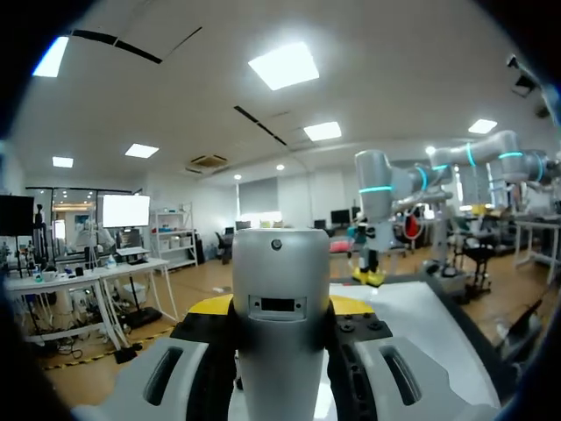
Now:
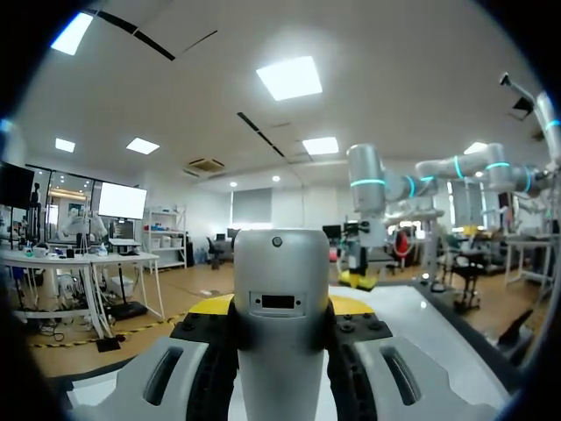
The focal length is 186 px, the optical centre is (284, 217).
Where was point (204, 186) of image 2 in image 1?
[208, 182]
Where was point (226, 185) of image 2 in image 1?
[230, 178]
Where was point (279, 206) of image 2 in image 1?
[285, 194]
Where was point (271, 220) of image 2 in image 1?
[279, 209]
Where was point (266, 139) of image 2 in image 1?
[266, 130]
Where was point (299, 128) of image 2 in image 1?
[299, 116]
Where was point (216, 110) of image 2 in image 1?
[212, 105]
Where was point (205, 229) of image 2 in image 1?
[213, 224]
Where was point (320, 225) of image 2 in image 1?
[328, 211]
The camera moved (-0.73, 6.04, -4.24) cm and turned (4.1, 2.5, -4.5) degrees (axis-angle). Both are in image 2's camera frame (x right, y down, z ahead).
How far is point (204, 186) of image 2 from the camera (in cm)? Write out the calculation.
Match in image 1: (208, 182)
Lens distortion: too large to triangulate
Depth by eye ~ 535.2 cm
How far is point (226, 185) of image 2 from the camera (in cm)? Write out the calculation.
Match in image 1: (230, 178)
Lens distortion: small
Without the rotation = (230, 178) rotated by (-4.1, -2.5, 4.5) degrees = (225, 187)
Disparity in y = 187 - 185 = 2 px, too small to triangulate
Depth by eye ~ 541.7 cm
